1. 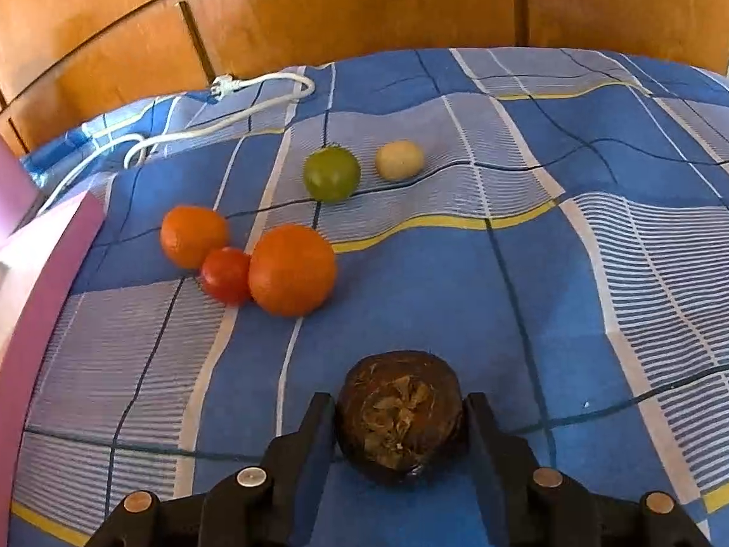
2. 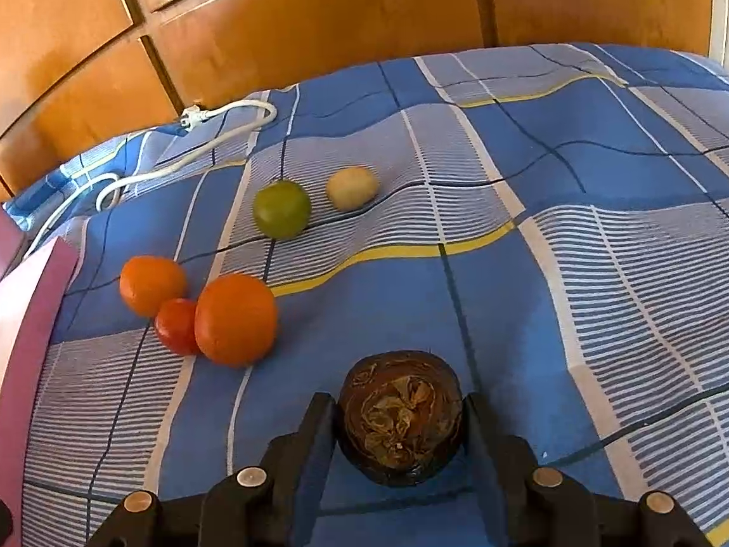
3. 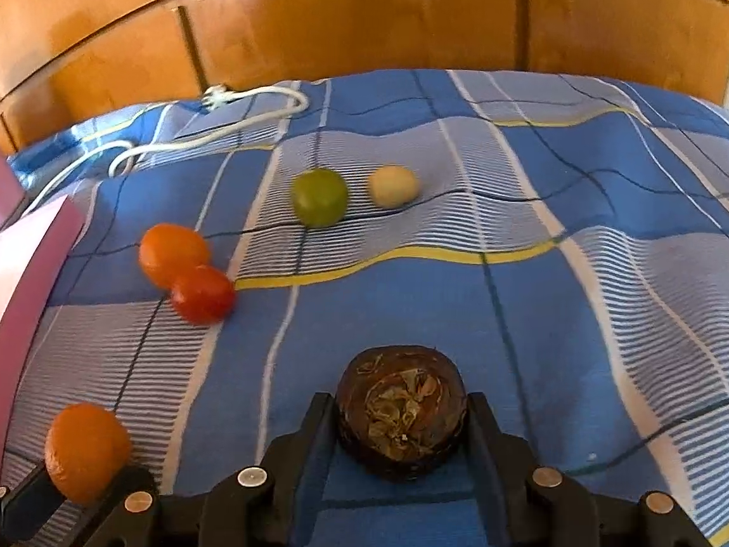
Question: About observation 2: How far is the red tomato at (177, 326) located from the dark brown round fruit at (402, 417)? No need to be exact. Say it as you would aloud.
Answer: twelve centimetres

